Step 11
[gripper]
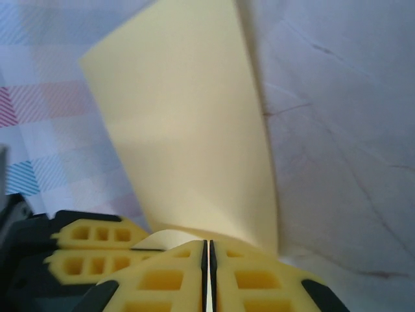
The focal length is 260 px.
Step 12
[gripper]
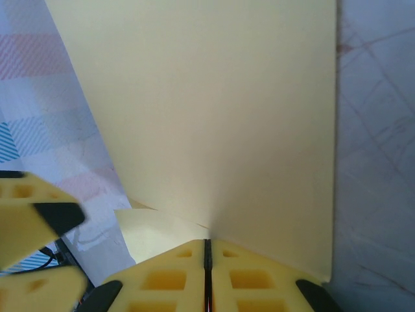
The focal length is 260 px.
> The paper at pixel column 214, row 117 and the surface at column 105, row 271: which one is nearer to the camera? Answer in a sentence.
Between the paper at pixel column 214, row 117 and the surface at column 105, row 271, the one that comes first in depth is the paper at pixel column 214, row 117.
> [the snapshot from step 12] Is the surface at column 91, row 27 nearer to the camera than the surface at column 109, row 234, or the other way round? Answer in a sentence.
From the camera's viewpoint, the closer of the surface at column 109, row 234 and the surface at column 91, row 27 is the surface at column 91, row 27.
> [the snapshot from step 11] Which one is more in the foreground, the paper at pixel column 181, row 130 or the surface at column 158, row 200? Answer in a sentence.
Comparing how far the paper at pixel column 181, row 130 and the surface at column 158, row 200 are from the camera, the nearer is the paper at pixel column 181, row 130.
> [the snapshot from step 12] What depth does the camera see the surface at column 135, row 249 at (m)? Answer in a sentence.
The surface at column 135, row 249 lies at roughly 0.156 metres from the camera.
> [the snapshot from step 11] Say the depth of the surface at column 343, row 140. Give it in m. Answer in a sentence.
Seen from the camera, the surface at column 343, row 140 lies at a depth of 0.066 metres.
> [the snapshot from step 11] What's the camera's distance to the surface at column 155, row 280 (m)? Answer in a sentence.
The surface at column 155, row 280 has a depth from the camera of 0.071 metres.
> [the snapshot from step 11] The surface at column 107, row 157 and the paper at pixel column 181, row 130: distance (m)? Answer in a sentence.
A string stretched from the surface at column 107, row 157 to the paper at pixel column 181, row 130 would measure 0.105 metres.
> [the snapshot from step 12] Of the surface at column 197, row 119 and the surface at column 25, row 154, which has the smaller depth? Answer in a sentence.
Of the surface at column 25, row 154 and the surface at column 197, row 119, the one nearer the lens is the surface at column 197, row 119.
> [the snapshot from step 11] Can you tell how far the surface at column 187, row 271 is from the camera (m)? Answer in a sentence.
The distance between the camera and the surface at column 187, row 271 comes out to 0.067 metres.
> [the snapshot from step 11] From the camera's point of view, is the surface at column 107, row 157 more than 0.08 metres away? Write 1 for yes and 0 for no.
1
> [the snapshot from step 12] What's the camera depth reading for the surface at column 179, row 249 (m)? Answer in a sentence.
From where the picture was taken, the surface at column 179, row 249 is about 0.080 metres away.
